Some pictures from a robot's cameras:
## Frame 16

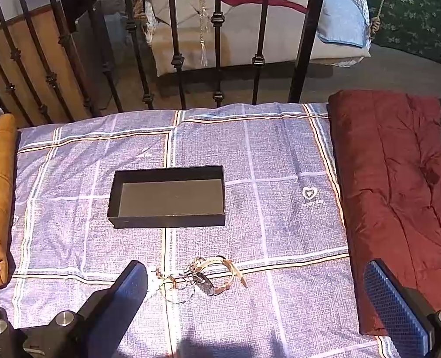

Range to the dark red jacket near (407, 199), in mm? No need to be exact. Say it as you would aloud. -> three hundred seventy-one millimetres
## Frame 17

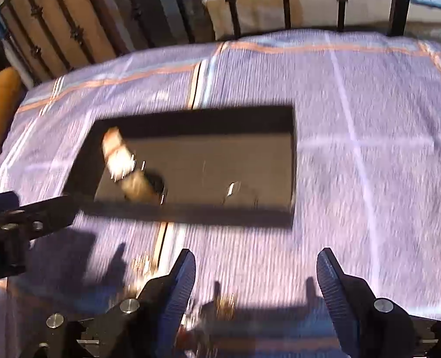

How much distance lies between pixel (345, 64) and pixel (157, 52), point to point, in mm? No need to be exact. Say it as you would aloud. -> two hundred eighty-nine millimetres
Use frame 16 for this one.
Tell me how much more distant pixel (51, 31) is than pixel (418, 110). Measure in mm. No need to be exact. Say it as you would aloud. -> one hundred fifty millimetres
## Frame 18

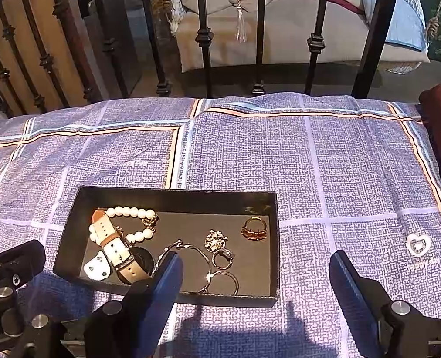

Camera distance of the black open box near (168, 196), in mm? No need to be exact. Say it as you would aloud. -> two hundred fifty-one millimetres
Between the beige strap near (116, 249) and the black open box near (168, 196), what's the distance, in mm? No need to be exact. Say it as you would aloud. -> seventy-six millimetres
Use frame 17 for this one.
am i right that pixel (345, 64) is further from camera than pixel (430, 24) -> no
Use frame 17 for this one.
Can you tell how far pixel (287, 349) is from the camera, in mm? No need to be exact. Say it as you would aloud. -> one hundred forty-six millimetres
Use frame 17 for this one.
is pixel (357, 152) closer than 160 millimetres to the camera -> no
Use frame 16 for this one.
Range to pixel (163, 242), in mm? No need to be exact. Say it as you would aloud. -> four hundred thirty-nine millimetres
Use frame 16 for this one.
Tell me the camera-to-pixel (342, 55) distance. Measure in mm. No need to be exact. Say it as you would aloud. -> one thousand eighty-nine millimetres
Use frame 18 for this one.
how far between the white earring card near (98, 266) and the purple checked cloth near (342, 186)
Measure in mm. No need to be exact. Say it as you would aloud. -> two hundred seventy-seven millimetres
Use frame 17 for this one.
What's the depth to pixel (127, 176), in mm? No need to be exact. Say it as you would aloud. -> one hundred ninety-four millimetres
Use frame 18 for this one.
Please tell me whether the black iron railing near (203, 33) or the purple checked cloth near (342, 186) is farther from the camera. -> the black iron railing
